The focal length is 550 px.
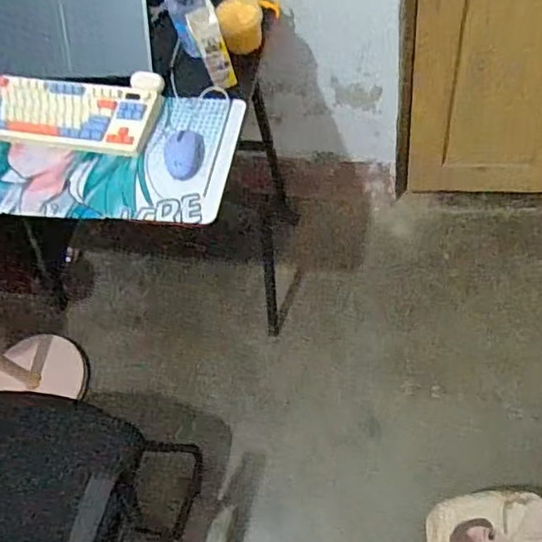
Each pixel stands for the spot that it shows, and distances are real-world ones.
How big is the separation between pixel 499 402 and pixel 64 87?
132.1cm

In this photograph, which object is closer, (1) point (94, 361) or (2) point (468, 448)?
(2) point (468, 448)

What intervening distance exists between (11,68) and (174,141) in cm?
38.9

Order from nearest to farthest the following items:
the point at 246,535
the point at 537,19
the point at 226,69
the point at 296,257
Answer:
the point at 226,69
the point at 537,19
the point at 246,535
the point at 296,257

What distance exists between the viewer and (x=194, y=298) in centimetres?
178.8

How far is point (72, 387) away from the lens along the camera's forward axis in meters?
1.669

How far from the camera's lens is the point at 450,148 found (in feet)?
5.285

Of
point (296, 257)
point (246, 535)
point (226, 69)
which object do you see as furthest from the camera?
point (296, 257)

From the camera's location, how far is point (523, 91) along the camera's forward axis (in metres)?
1.416

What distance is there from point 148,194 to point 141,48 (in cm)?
31.2

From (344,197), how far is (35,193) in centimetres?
90.8

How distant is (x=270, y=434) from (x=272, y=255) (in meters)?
0.526

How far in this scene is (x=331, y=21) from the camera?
4.417ft

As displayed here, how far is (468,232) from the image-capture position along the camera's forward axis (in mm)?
1743

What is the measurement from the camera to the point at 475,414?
1.511 m

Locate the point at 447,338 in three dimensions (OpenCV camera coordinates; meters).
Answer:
(0.526, 0.202, 1.596)

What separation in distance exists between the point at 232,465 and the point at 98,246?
0.857 meters

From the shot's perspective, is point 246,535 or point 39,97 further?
point 246,535

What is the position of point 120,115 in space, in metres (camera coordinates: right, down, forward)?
(-0.282, -0.290, 1.129)

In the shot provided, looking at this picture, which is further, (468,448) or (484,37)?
(468,448)

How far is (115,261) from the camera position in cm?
190.3

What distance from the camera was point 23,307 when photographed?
1.809 m

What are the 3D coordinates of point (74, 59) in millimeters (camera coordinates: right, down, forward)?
(-383, -412, 1195)
